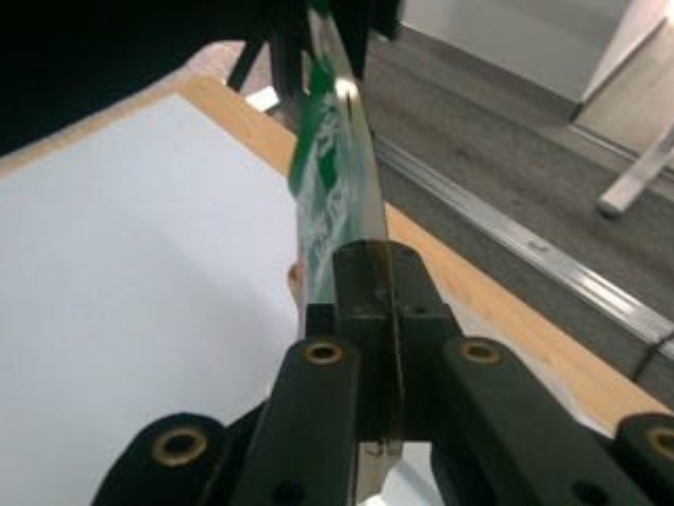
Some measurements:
Prompt: Distance from camera: which is greater, point (289, 334) or point (554, 39)?
Response: point (554, 39)

Prompt: Tell me the distance from the viewpoint to point (571, 60).
Response: 1.45 meters

Prompt: Distance of point (546, 262) from the lens?
Response: 1.23 meters

Prompt: Point (481, 60) closer than point (188, 203)?
Response: no

Prompt: From this vantage point, how far off is point (43, 441)?
Response: 0.31 meters

Prompt: Report the point-to-point distance between point (546, 262) and point (554, 39).
Response: 0.74 meters

